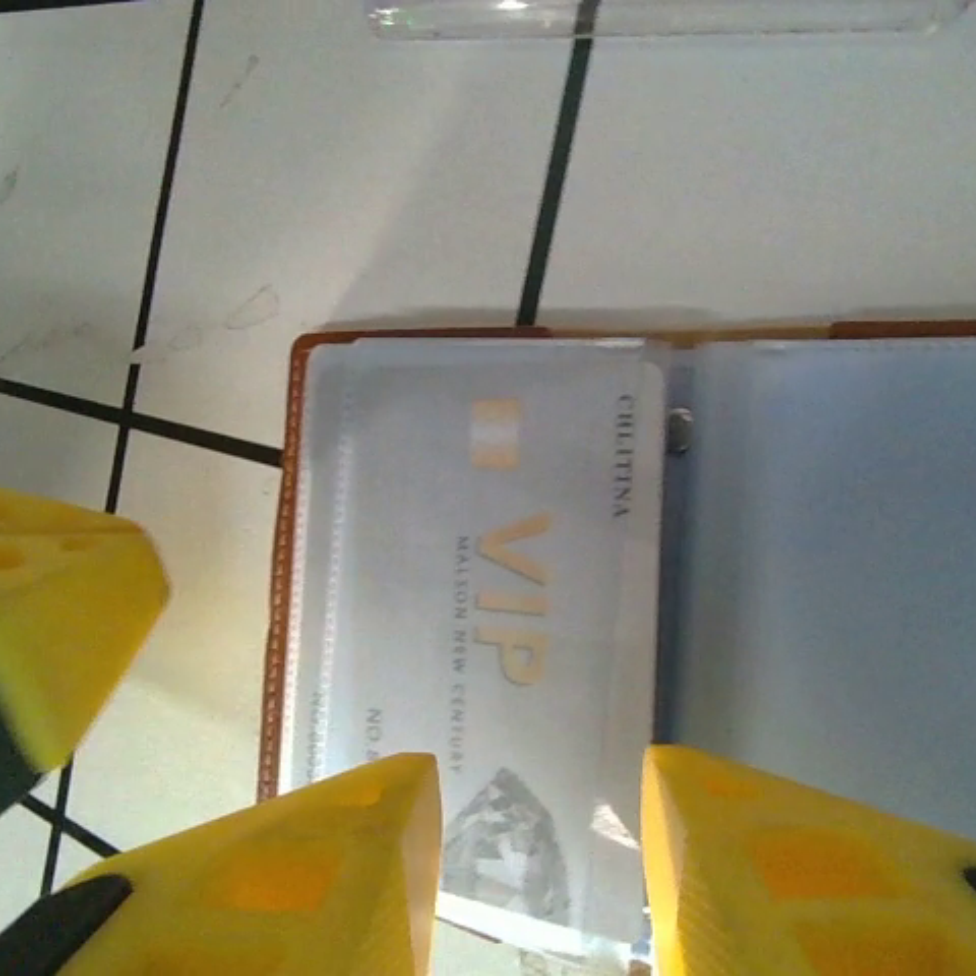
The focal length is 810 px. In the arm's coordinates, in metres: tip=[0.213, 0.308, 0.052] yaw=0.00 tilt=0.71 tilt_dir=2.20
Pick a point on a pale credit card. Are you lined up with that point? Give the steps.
Pale credit card: at (480, 590)
Where the gripper would land if lowered vertically: (619, 746)
Gap right in the picture ≈ -0.022 m
Gap up in the picture ≈ 0.023 m
Picture right, in the arm's axes = (cos(yaw), sin(yaw)) = (cos(0.00), sin(0.00)) = (1.000, 0.000)
Picture up, in the arm's axes = (-sin(yaw), cos(yaw)) = (0.000, 1.000)
Move = gap right × picture right + gap up × picture up = -0.022 × (1.000, 0.000) + 0.023 × (0.000, 1.000) = (-0.022, 0.023) m
New position = tip + move = (0.213, 0.308) + (-0.022, 0.023) = (0.191, 0.331) m
Length of the move = √((-0.022)² + 0.023²) = 0.032 m
Lined up (within 0.02 m)? 0.032 ≥ 0.02, so no
